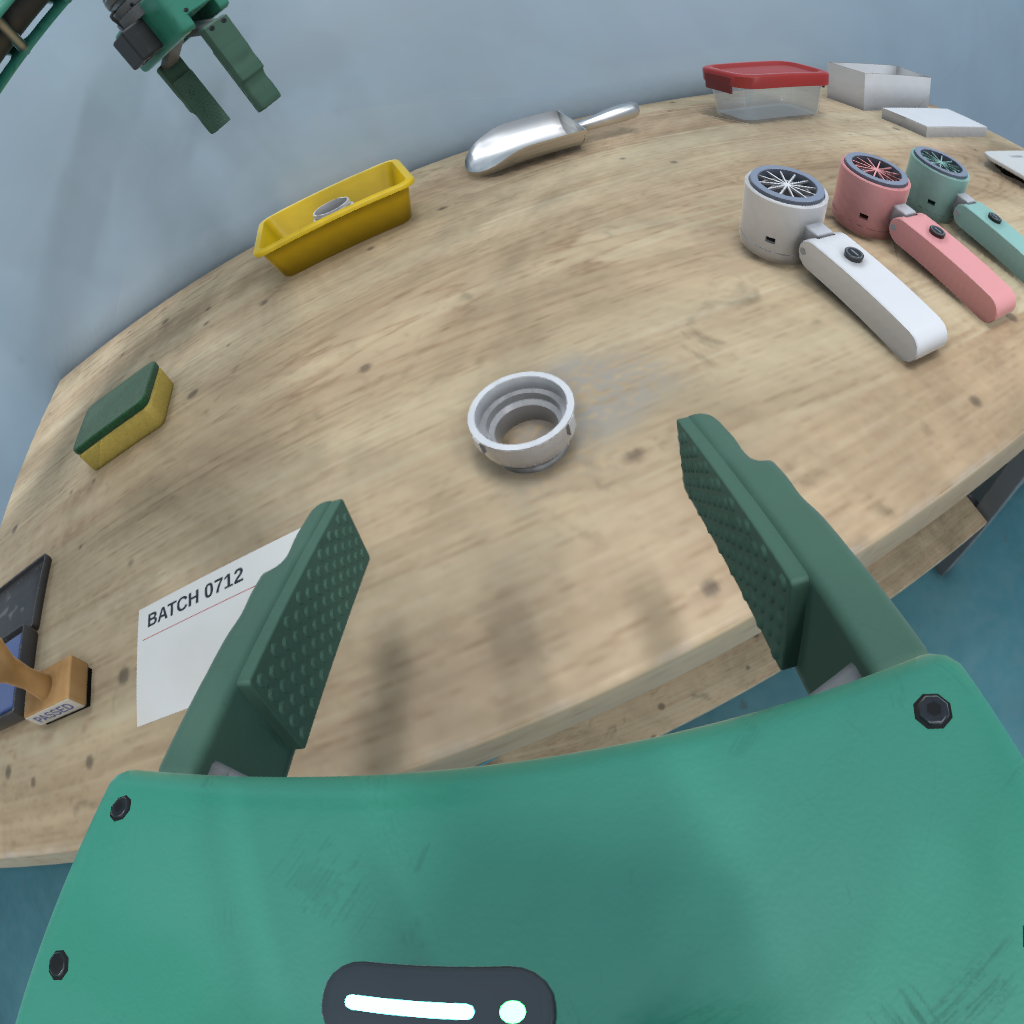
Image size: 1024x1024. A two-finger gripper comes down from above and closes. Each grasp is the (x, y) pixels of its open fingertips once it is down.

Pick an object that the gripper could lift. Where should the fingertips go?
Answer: [[458, 458], [600, 414]]

